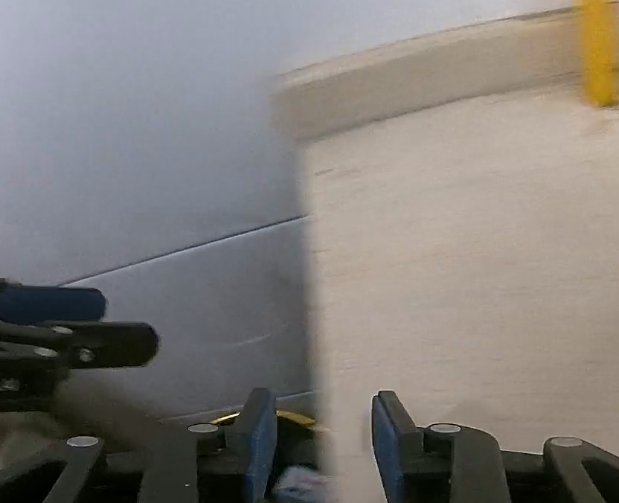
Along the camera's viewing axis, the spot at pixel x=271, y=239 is 0.40 m out.
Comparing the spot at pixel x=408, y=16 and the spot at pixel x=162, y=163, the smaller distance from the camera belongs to the spot at pixel x=408, y=16.
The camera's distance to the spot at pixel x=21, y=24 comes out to 0.27 m.
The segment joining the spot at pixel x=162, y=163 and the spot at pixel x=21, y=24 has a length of 0.13 m.
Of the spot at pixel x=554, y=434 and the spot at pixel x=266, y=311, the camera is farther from the spot at pixel x=266, y=311.
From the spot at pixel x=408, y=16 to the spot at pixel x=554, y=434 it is 0.23 m.
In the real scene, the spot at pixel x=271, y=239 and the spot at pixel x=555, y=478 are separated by 0.34 m, point to point.
